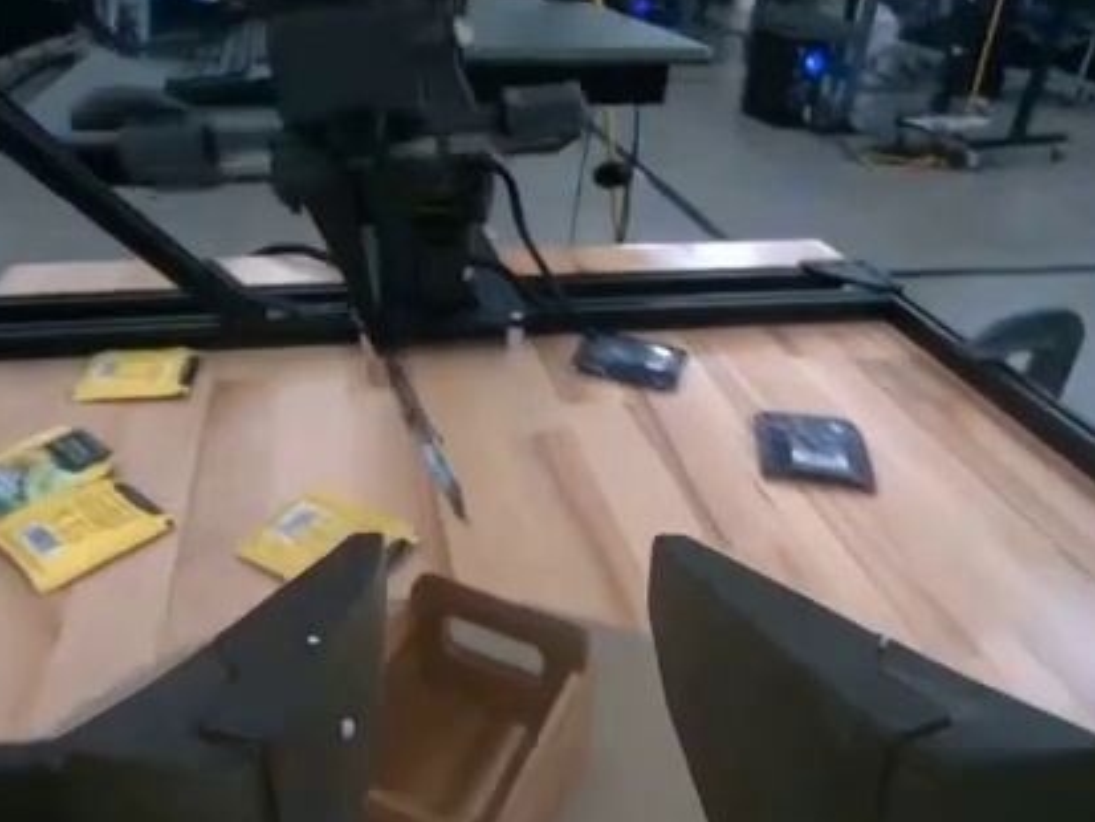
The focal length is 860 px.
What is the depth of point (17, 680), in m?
0.36
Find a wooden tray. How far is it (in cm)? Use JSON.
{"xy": [486, 714], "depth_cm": 34.0}
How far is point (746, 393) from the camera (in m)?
0.58
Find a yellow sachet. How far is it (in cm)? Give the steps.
Location: (91, 523)
Edge pixels: (13, 562), (138, 496)
Apparent size = √((138 − 13)² + (562 − 496)²) = 141 px
Actual size ≈ 6.9 cm
Distance from the camera = focal length × actual size / apparent size = 860 × 6.9 / 141 = 42.1 cm
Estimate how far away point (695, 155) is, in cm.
430.9
